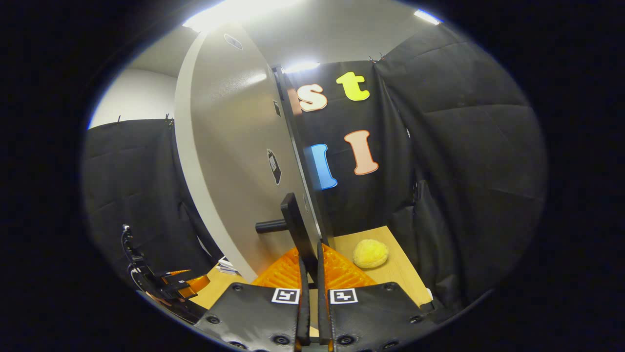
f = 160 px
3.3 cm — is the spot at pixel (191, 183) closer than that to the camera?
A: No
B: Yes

A

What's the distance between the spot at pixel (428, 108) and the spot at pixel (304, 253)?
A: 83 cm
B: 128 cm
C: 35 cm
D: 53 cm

A

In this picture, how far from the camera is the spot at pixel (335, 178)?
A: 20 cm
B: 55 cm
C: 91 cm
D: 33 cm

C

